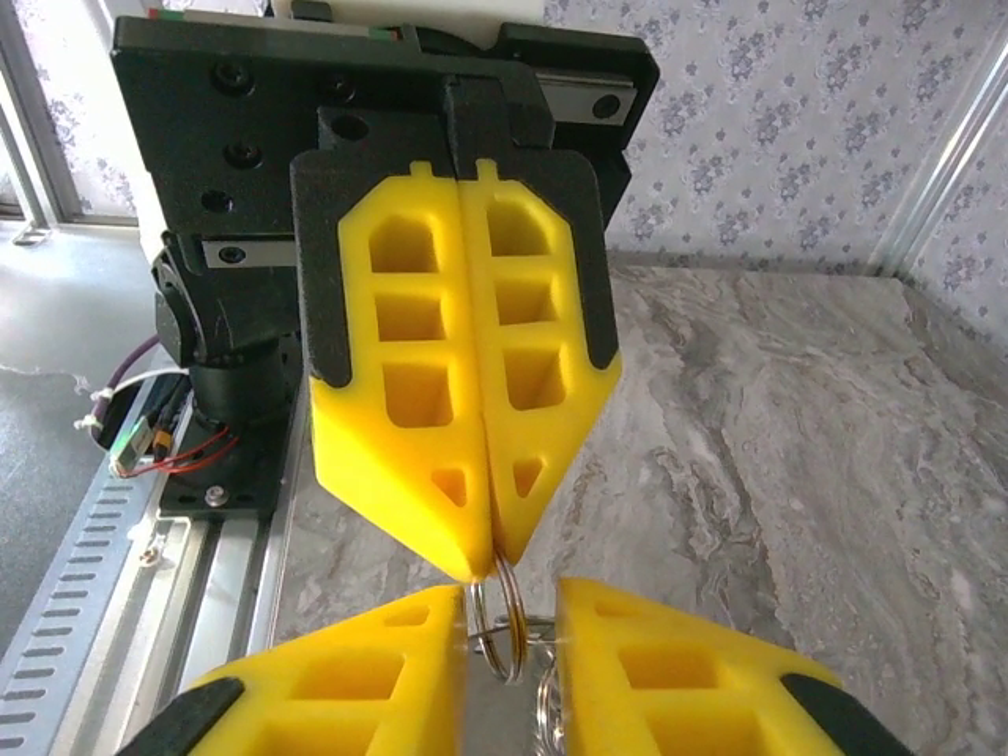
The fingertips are 25.0 centimetres off the work surface.
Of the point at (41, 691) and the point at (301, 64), the point at (301, 64) is higher.
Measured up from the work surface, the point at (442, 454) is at 26.8 centimetres.
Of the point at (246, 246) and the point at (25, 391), the point at (25, 391) is lower.
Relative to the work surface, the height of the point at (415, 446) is 26.9 centimetres.
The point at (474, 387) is 27.4 centimetres above the work surface.
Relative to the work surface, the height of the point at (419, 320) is 27.9 centimetres.
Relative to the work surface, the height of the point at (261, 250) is 26.1 centimetres.
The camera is 33.5 centimetres above the work surface.
